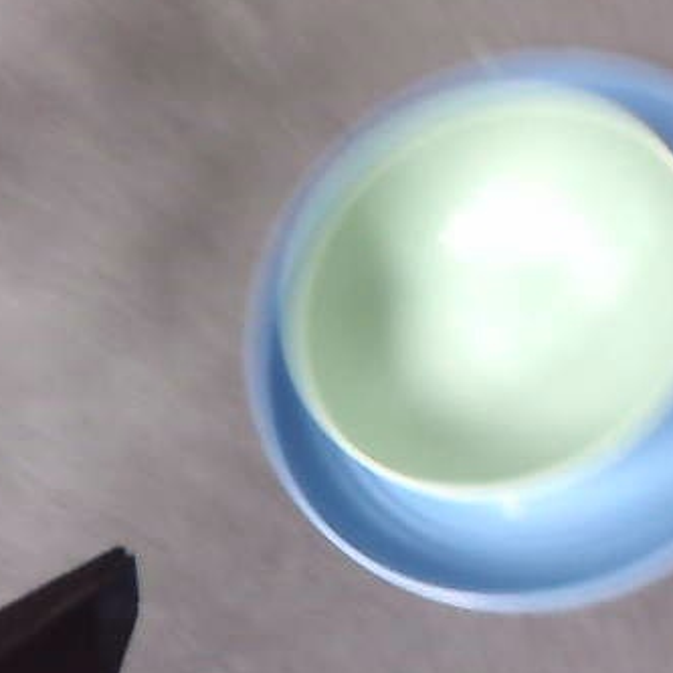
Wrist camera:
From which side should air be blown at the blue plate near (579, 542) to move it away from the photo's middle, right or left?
left
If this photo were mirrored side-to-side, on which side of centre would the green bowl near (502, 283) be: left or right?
left
